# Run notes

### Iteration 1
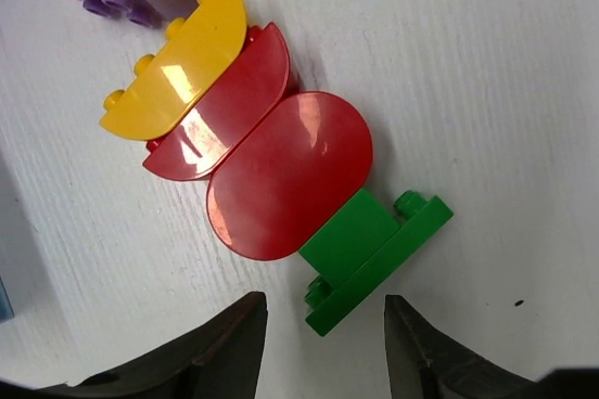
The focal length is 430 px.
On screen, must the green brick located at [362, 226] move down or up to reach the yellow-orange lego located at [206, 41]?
up

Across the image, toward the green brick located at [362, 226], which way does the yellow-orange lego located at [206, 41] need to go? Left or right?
right

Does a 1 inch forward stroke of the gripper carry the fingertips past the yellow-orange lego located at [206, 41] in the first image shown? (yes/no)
no


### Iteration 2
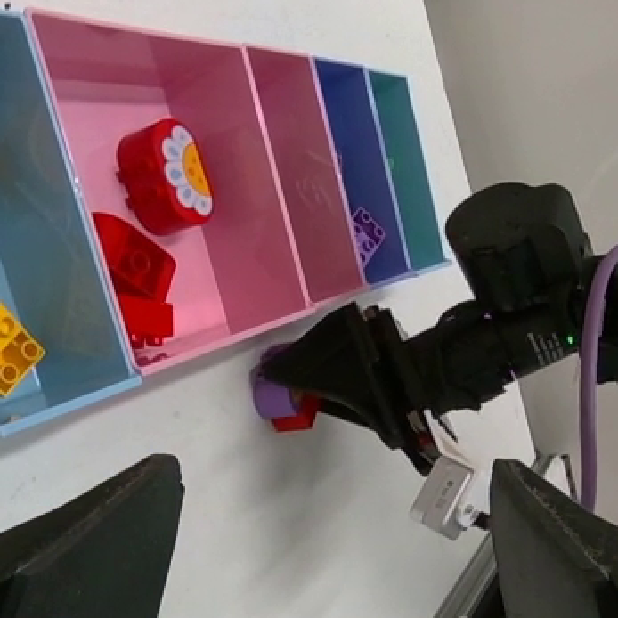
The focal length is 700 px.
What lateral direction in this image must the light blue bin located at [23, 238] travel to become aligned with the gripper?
right

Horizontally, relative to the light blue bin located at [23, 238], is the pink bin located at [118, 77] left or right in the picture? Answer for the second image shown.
right

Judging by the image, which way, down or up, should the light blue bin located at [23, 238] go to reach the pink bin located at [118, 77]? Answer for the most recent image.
up

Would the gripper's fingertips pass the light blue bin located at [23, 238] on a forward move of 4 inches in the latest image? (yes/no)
no

